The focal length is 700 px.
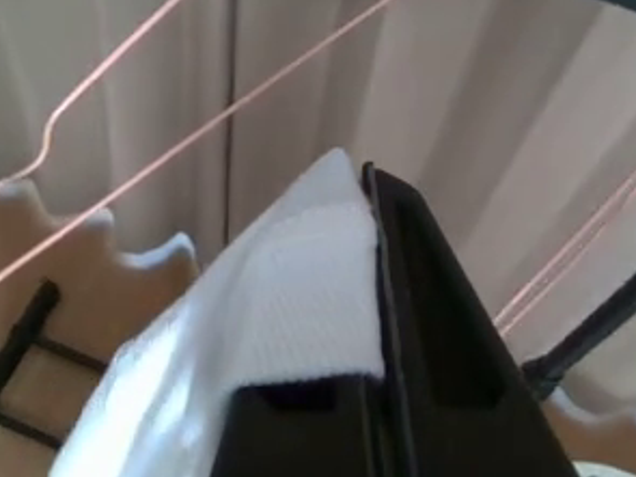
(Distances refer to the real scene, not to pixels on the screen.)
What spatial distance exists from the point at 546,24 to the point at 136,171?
0.751 metres

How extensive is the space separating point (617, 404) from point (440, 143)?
720mm

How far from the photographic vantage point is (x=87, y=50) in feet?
3.471

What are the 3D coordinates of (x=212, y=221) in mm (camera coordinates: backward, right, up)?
(-1259, -189, 31)

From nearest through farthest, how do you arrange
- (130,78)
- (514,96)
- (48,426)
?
(514,96), (130,78), (48,426)

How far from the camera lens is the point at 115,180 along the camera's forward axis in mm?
1247

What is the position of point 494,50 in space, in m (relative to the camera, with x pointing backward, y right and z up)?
(-0.845, 0.214, 0.227)

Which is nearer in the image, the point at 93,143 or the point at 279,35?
the point at 279,35

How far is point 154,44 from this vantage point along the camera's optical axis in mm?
1000

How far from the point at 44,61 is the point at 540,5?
30.12 inches

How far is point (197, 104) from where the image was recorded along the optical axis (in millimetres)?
1022

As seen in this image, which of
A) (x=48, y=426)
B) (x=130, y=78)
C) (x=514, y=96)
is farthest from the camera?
(x=48, y=426)

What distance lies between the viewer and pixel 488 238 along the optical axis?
3.576 feet

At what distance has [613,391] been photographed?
4.467ft

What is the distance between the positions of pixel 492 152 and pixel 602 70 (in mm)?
193

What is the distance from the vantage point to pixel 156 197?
1348 mm

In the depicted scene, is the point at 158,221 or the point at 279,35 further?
the point at 158,221

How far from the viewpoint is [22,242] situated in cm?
150.9

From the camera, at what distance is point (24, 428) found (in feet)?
4.271

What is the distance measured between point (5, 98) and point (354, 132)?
0.681 meters

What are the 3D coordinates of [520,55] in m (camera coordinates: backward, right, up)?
(-0.821, 0.239, 0.215)

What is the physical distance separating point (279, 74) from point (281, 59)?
0.068 feet
